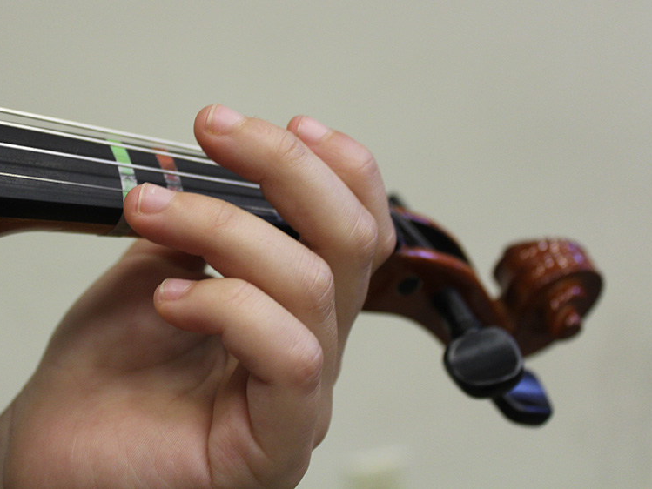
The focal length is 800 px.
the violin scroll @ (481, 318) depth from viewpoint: 246 millimeters.
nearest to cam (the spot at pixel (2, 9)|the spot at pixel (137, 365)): The spot at pixel (137, 365).
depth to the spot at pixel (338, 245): 185 millimeters.
